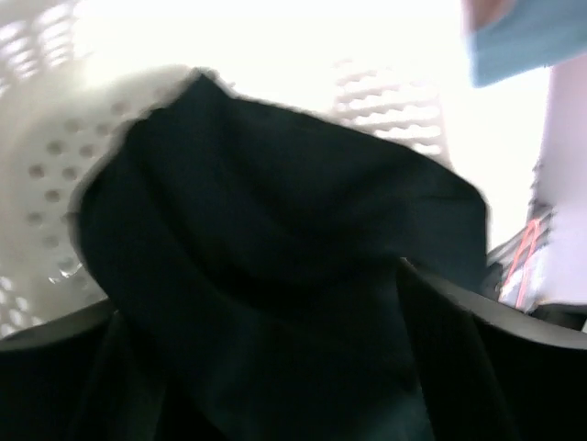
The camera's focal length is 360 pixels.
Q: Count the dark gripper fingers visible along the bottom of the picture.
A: There are two dark gripper fingers.
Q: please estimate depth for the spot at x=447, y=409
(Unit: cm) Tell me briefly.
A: Roughly 10.0 cm from the viewpoint.
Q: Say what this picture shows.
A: A piece of dark fabric is between two dark gripper fingers, above a white container with holes in it.
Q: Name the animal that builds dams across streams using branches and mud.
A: The beaver
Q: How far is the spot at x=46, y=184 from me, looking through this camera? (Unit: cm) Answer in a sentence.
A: I'd say 15.9 cm.
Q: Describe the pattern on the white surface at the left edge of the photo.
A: Rows of small holes
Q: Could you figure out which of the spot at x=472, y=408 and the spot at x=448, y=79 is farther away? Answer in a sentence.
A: The spot at x=448, y=79 is the more distant one.
